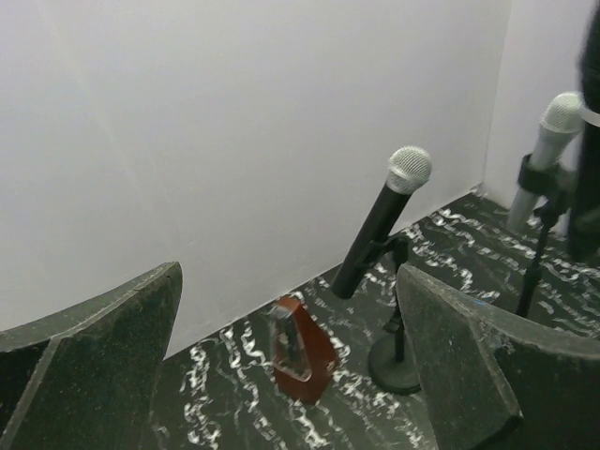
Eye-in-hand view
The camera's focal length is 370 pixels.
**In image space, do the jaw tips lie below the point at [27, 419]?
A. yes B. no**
B

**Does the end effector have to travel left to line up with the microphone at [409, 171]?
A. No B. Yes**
A

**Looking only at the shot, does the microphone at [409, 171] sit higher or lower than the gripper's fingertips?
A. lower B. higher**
B

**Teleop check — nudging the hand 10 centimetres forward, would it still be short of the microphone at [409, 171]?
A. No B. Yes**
B

